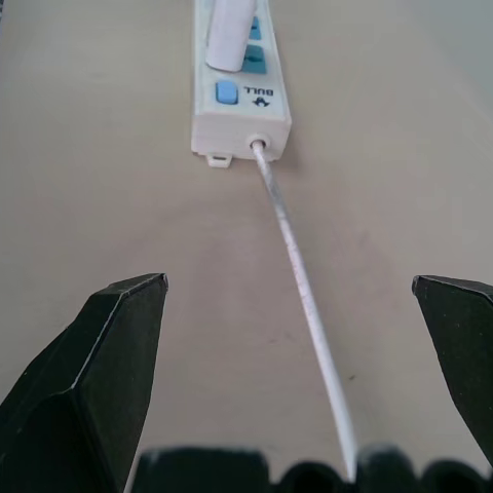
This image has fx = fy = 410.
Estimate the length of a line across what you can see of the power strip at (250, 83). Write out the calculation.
Actual span ≈ 5.5 cm
Opposite edges: (194, 83), (283, 83)
Span in the image = 283 - 194 = 89 px
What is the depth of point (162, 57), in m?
0.303
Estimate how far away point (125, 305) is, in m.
0.074
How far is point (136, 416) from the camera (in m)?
0.079
